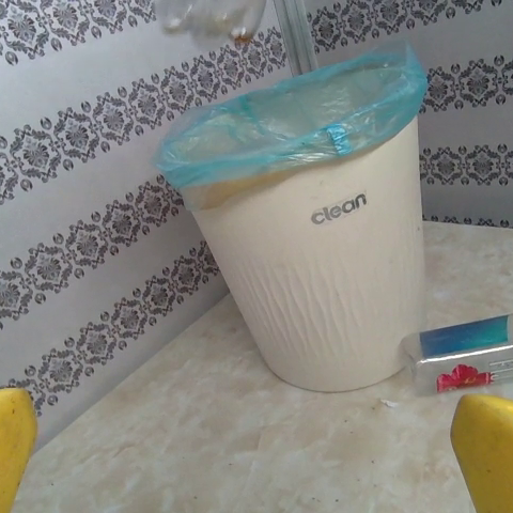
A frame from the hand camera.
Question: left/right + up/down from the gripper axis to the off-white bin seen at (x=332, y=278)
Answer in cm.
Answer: Move the gripper 8.4 cm right and 11.5 cm down.

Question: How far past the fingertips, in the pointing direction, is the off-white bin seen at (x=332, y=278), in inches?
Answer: Approx. 10.9 in.

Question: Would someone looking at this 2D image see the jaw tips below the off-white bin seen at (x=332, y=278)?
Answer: Yes.

